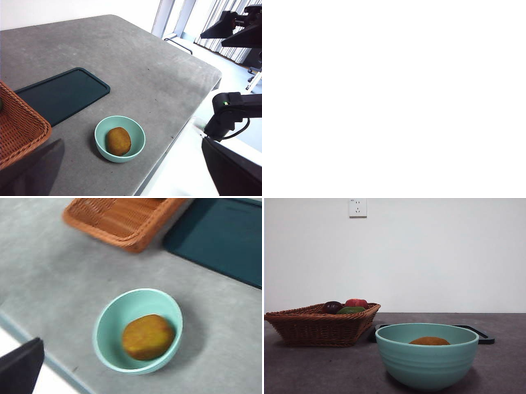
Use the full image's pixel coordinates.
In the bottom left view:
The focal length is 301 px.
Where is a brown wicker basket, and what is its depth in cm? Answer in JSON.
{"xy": [125, 201], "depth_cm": 62.4}
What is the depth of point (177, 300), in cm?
46.9
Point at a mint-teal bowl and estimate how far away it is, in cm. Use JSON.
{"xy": [106, 336], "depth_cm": 42.0}
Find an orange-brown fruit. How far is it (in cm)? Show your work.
Position in the image: (148, 337)
Opposite edges: (124, 349), (171, 326)
Apparent size = sqrt((171 - 124)**2 + (349 - 326)**2) = 52 px
Physical size ~ 7.1 cm
Depth = focal length * physical size / apparent size = 301 * 7.1 / 52 = 41.1 cm
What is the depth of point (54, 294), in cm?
54.0
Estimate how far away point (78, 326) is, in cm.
48.8
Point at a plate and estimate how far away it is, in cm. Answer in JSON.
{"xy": [257, 242], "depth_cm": 48.7}
